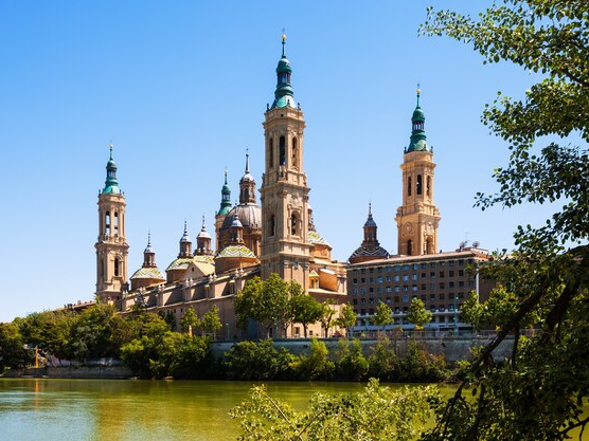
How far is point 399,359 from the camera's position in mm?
74033

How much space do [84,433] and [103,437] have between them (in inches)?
85.6

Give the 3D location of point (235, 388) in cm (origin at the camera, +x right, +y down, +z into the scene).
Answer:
(-531, 1521, 7062)

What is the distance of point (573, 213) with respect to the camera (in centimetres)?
930

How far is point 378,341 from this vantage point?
77424 millimetres

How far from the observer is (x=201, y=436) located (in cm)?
3654

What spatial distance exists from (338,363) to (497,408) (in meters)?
71.2

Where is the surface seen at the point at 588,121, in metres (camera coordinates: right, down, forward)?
(3.61, -1.22, 9.57)

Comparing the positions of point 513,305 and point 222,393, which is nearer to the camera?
point 513,305

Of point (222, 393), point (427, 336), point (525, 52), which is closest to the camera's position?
point (525, 52)

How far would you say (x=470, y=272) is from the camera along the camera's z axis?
10.4 metres

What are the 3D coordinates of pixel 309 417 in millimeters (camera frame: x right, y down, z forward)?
(261, 3338, 13232)

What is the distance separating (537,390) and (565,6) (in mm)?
4533

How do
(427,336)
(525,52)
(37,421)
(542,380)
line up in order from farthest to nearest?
(427,336) → (37,421) → (525,52) → (542,380)

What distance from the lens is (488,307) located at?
1141 centimetres

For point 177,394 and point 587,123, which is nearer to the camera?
point 587,123

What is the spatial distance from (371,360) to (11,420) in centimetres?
3836

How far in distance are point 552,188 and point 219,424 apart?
33.5 m

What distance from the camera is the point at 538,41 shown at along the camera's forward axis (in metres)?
9.66

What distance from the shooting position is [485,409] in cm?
886

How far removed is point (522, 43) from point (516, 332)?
11.7 feet

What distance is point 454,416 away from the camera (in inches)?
368
